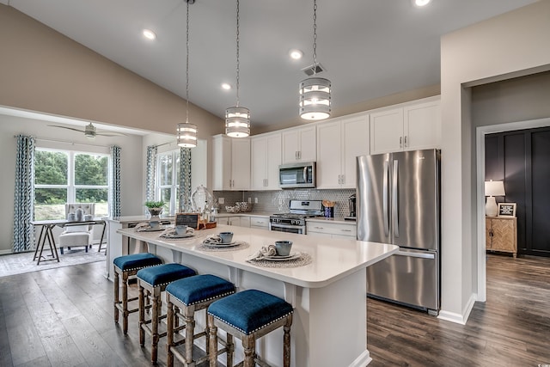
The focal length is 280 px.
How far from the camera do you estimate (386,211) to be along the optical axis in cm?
328

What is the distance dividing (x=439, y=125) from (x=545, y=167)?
3987mm

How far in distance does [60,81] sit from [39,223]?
3.05 metres

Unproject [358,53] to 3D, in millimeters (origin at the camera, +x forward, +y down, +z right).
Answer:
(3379, -1553, 1003)

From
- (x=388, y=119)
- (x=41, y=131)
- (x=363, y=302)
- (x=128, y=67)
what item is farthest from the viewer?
(x=41, y=131)

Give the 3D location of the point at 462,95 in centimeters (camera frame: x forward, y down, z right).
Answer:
(296, -92, 197)

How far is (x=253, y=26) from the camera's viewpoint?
3213mm

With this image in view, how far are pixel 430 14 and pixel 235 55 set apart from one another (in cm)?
231

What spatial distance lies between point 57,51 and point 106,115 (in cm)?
96

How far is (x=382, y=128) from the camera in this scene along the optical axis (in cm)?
379

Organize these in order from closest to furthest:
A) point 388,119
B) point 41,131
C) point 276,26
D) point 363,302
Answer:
point 363,302, point 276,26, point 388,119, point 41,131

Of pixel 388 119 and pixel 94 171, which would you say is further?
pixel 94 171

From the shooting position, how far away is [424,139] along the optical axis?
343 cm

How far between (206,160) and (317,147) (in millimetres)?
2327

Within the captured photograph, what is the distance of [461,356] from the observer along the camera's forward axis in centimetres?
225

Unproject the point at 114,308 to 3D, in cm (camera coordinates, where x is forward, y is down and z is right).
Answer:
(294, 130, -167)

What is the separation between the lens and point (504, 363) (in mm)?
2162

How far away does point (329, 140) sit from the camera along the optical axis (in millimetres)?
4426

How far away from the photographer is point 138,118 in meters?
4.62

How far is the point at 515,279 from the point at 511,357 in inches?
104

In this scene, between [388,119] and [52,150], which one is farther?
[52,150]

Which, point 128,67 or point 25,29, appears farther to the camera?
point 128,67

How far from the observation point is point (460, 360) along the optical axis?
2.19 m
